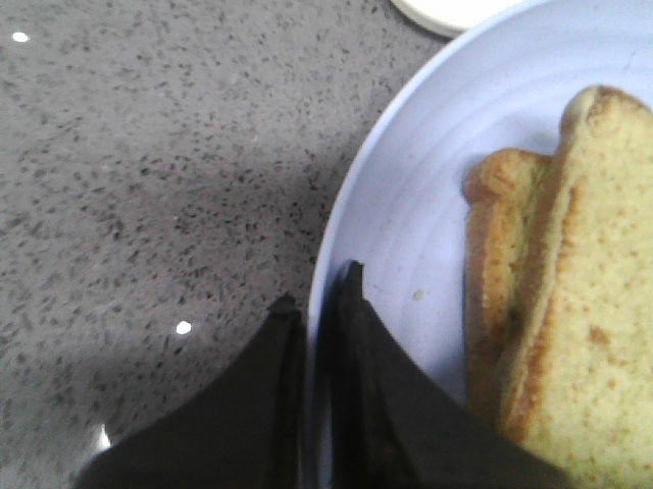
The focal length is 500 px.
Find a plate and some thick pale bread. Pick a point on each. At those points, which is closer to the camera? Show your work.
Plate: at (495, 91), depth ≈ 16.8 cm
Thick pale bread: at (502, 183), depth ≈ 14.2 cm
Depths: 14.2 < 16.8
Closer: thick pale bread
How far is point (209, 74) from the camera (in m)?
0.17
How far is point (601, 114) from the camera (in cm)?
13.5
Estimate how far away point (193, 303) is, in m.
0.15
